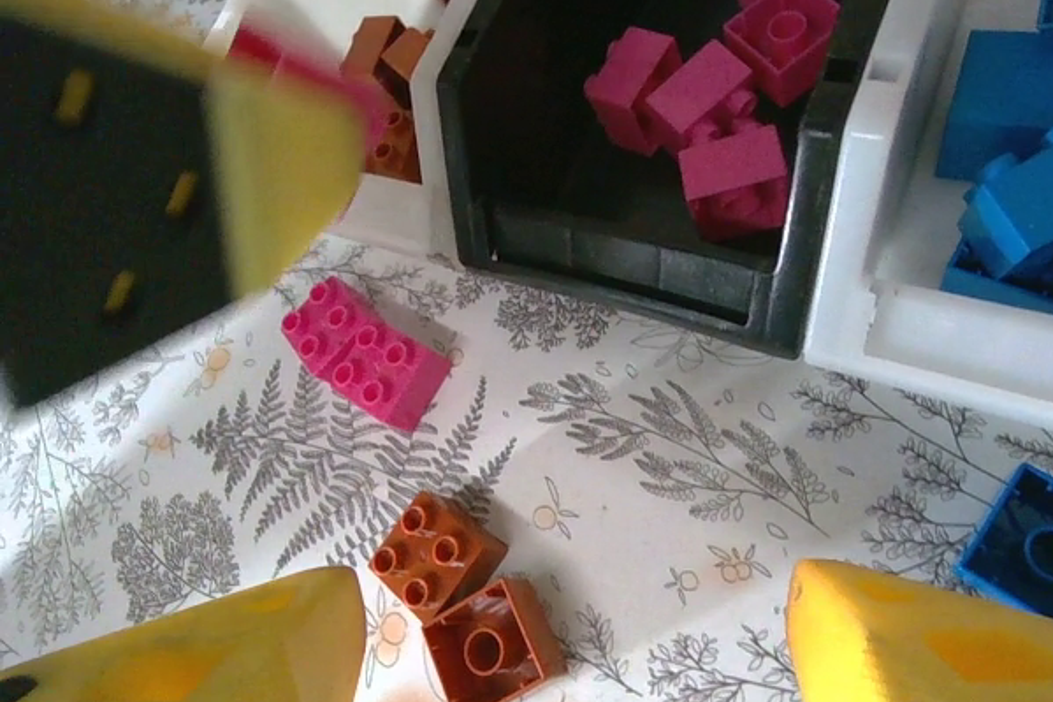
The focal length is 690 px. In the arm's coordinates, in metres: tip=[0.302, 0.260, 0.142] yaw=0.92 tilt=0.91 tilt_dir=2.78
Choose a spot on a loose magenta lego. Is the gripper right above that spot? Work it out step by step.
Loose magenta lego: at (364, 352)
Where the gripper would land: (727, 620)
Error right in the picture ≈ -0.122 m
Error up in the picture ≈ 0.097 m
Picture right, in the arm's axes = (cos(yaw), sin(yaw)) = (cos(0.92), sin(0.92)) = (0.606, 0.796)
Picture up, in the arm's axes = (-sin(yaw), cos(yaw)) = (-0.796, 0.606)
Move = error right × picture right + error up × picture up = -0.122 × (0.606, 0.796) + 0.097 × (-0.796, 0.606) = (-0.151, -0.038) m
Goal = tip + move = (0.302, 0.260) + (-0.151, -0.038) = (0.151, 0.222) m
Distance to move = √((-0.151)² + (-0.038)²) = 0.156 m
Lined up (within 0.02 m)? 0.156 ≥ 0.02, so no
